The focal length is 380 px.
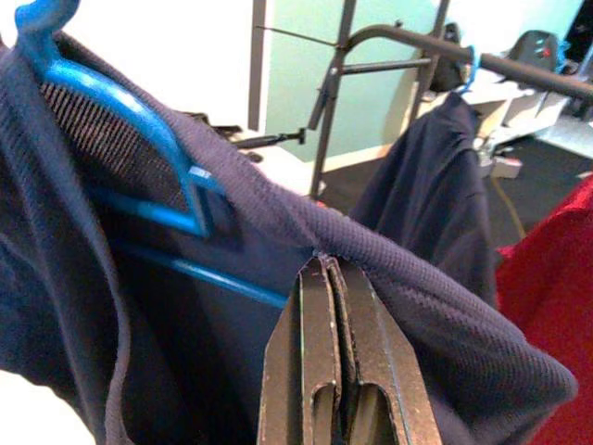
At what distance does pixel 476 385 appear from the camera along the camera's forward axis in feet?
0.34

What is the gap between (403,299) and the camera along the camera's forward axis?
0.10 meters

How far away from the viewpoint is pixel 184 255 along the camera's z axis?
5.53 inches

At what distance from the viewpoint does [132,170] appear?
0.14 meters

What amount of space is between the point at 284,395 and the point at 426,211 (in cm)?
42.0

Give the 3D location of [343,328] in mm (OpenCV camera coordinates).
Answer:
(9, 22, 73)

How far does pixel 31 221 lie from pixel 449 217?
1.282ft

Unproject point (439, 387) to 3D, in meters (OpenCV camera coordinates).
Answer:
(0.041, 0.050, 0.108)

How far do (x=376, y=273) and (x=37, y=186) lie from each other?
95 millimetres

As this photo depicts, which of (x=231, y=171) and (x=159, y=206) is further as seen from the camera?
(x=159, y=206)

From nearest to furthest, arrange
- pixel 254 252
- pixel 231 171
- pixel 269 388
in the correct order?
1. pixel 269 388
2. pixel 231 171
3. pixel 254 252

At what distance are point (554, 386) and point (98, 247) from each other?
0.13 metres

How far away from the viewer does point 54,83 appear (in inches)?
4.14

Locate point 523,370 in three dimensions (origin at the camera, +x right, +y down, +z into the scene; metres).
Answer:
(0.059, 0.040, 0.097)

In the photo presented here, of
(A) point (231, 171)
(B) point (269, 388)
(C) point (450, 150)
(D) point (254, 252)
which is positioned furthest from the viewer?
(C) point (450, 150)

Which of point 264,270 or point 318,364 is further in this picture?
point 264,270

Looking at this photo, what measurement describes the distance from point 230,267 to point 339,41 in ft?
1.94

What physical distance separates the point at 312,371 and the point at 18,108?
11.1cm

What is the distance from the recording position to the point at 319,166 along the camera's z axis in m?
0.67

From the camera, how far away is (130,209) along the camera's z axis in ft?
0.47

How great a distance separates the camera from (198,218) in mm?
137

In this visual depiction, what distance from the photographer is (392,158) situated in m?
0.64

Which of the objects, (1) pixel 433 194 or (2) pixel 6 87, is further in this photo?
(1) pixel 433 194
